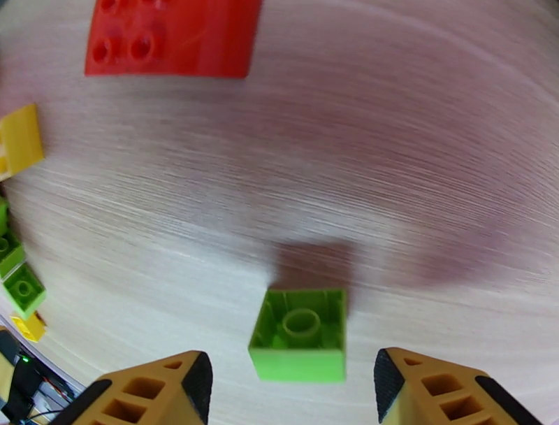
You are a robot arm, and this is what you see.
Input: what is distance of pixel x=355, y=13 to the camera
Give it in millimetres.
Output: About 66 mm.
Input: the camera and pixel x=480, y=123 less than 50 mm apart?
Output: Nope.
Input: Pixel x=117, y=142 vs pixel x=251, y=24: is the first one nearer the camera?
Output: Nope.
